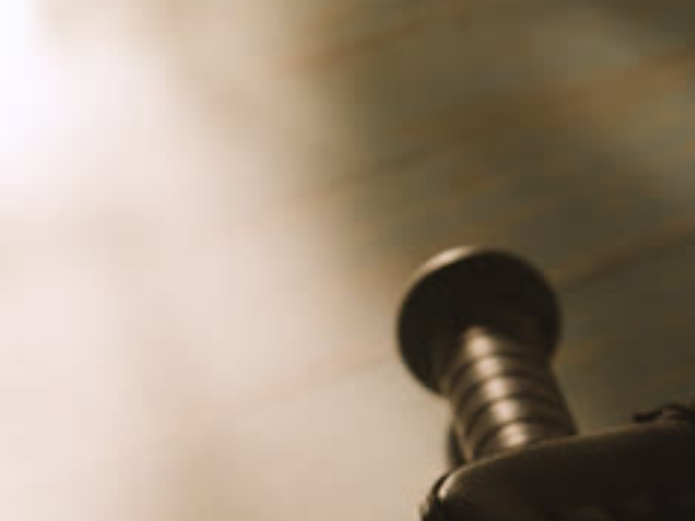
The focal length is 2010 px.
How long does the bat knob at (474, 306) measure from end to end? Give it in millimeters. A ruler laid along the bat knob at (474, 306) would read about 48 mm.
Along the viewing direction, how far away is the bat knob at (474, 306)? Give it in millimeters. The camera sees the bat knob at (474, 306) at a depth of 612 mm.
